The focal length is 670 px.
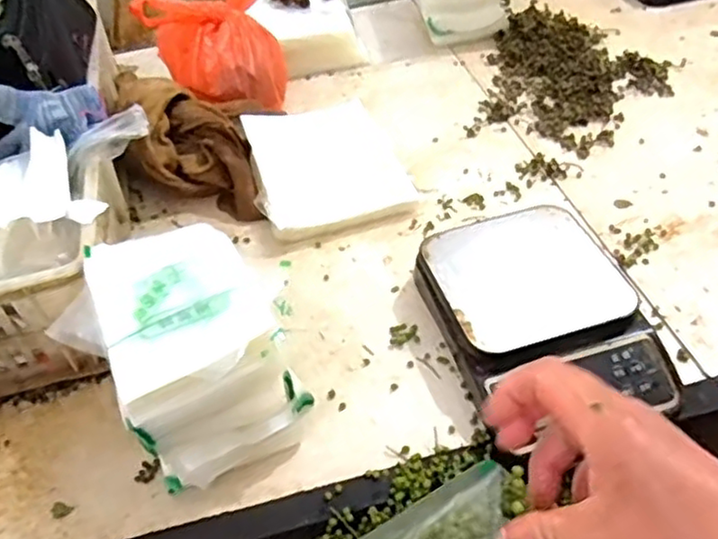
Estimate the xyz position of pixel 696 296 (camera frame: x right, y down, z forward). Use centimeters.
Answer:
(30.3, 2.5, 60.1)

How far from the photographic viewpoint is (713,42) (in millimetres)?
920

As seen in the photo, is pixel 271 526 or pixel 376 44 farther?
pixel 376 44

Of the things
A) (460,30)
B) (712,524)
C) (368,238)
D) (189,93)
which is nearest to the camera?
(712,524)

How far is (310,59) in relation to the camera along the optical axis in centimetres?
94.2

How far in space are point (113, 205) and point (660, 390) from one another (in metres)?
0.549

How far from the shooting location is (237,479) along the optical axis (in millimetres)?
511

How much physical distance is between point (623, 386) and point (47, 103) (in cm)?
56.2

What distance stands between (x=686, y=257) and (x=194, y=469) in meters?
0.480

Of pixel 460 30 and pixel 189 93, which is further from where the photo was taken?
pixel 460 30

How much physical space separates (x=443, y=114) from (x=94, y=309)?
0.523 m

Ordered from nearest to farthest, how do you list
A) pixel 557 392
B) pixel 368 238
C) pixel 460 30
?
pixel 557 392 < pixel 368 238 < pixel 460 30

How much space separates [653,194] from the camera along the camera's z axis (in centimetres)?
70.4

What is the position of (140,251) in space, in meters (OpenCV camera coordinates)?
(-0.166, -0.014, 0.509)

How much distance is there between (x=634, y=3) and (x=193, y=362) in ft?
3.025

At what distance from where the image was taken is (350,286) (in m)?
0.648

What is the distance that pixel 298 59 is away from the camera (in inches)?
36.96

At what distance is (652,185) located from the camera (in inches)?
28.17

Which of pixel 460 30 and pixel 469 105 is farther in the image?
pixel 460 30

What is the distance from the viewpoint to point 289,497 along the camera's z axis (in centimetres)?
49.6

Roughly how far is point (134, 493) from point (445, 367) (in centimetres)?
26.6

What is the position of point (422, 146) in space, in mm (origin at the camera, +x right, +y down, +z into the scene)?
(75, -146, 797)

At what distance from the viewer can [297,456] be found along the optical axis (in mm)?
519
